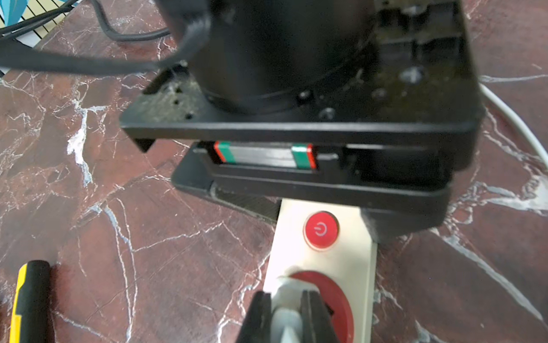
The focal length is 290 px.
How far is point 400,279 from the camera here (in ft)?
0.470

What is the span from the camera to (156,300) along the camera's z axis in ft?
0.607

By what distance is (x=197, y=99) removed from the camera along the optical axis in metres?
0.085

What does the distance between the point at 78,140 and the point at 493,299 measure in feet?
1.062

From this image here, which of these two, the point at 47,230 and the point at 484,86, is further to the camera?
the point at 47,230

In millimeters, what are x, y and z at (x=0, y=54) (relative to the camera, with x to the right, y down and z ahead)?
(-41, -17, 44)

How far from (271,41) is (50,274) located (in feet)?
0.816

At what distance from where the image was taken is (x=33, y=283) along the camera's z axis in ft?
0.681

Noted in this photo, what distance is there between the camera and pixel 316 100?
68 mm

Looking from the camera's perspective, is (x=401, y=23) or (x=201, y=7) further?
(x=401, y=23)

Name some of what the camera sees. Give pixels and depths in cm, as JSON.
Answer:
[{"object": "white plug", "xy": [284, 291], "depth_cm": 10.4}, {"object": "round red power button", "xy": [320, 229], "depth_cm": 13.6}]

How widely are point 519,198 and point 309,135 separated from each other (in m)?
0.134

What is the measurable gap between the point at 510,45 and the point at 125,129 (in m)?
0.214

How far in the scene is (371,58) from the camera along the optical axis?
0.073 m

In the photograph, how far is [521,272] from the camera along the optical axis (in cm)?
12.8

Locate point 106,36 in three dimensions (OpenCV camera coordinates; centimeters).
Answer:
(-19.7, -14.9, 33.3)

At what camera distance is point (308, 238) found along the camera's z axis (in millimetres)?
136

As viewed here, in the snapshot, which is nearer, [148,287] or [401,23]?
[401,23]
